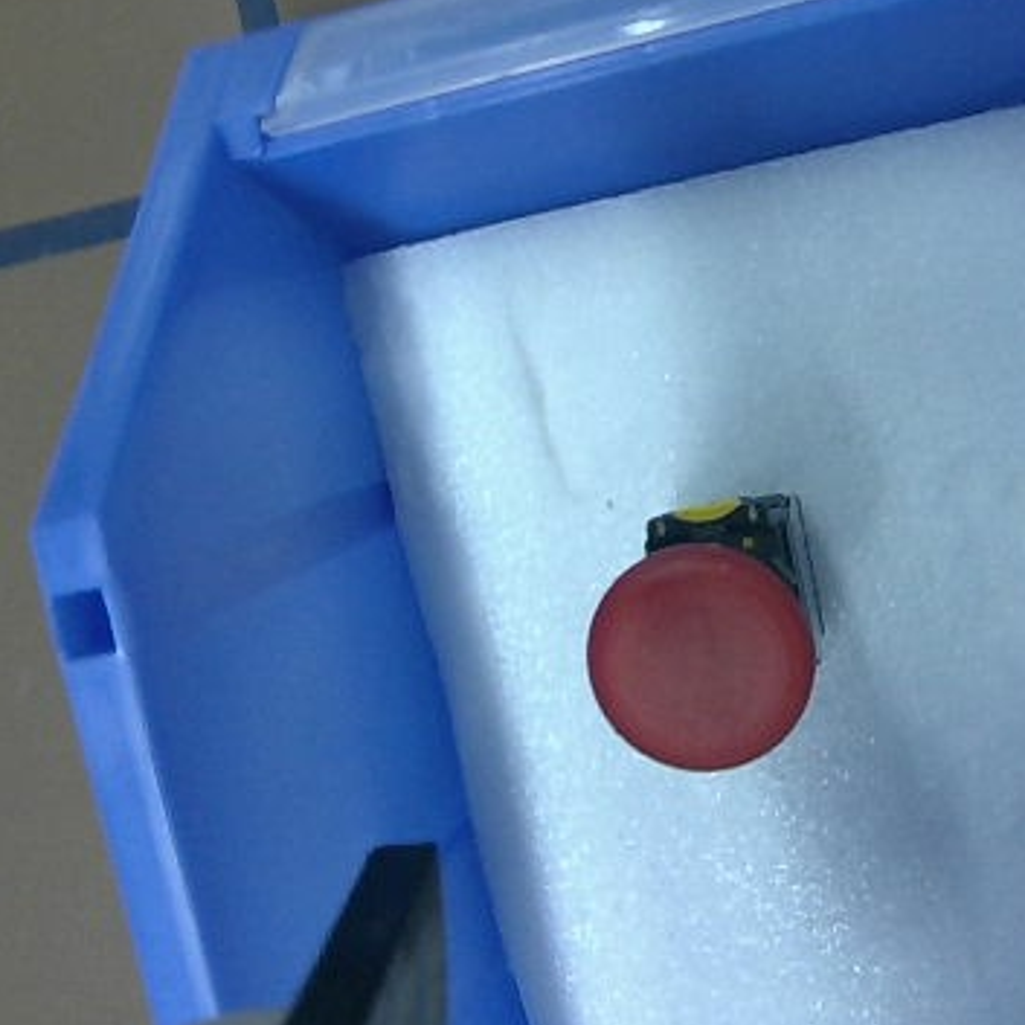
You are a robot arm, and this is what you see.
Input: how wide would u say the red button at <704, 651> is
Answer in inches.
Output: 1.5 in, roughly.
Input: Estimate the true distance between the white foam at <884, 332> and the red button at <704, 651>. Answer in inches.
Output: About 3.9 in.
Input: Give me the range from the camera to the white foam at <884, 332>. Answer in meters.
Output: Somewhere near 0.291 m.
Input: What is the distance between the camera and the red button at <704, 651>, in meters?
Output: The red button at <704, 651> sits about 0.221 m away.
